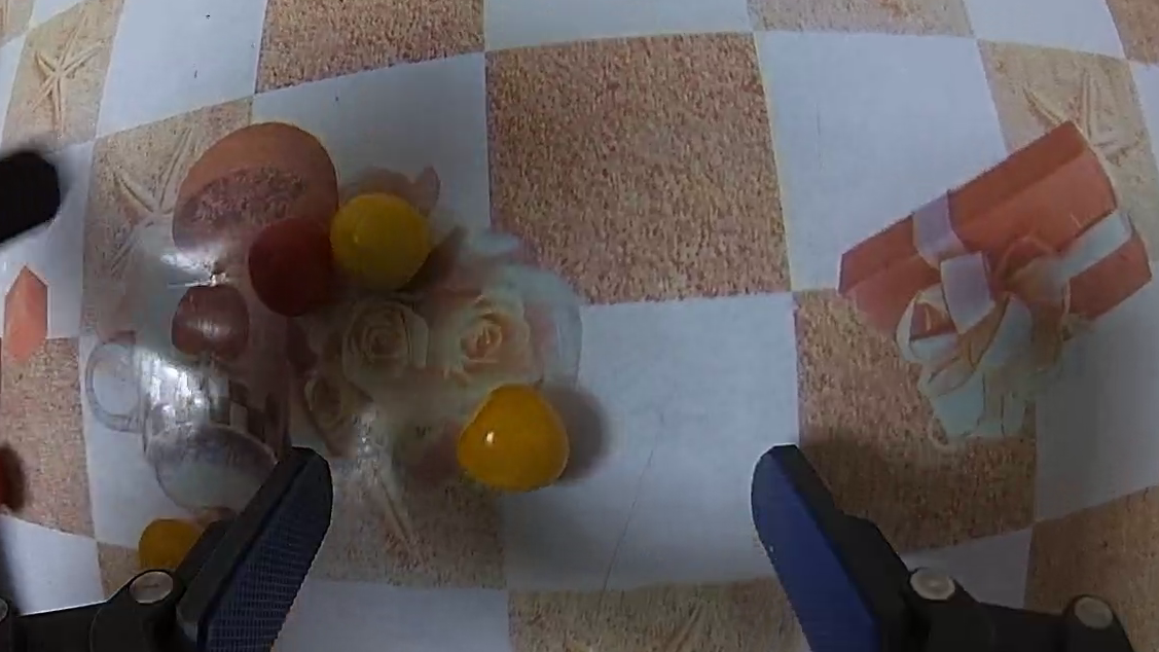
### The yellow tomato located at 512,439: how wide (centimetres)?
approx. 2.1 cm

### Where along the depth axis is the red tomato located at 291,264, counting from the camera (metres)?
approx. 0.131 m

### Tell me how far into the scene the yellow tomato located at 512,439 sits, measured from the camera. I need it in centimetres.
approx. 11.9 cm

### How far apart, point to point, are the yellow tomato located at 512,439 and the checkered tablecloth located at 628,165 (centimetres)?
approx. 6.6 cm

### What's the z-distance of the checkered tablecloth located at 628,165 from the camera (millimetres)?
approx. 140 mm

